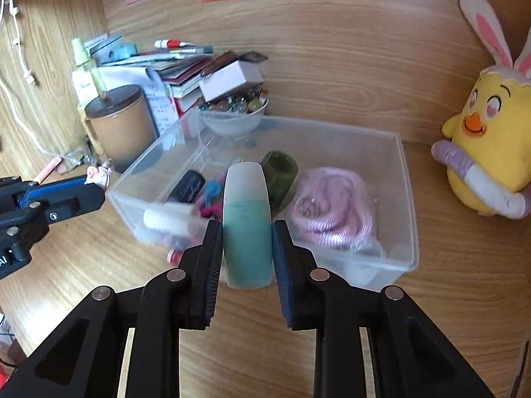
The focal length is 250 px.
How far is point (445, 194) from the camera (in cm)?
23.7
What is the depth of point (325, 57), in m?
0.314
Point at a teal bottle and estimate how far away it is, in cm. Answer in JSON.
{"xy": [247, 222], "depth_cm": 11.5}
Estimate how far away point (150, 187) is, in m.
0.253
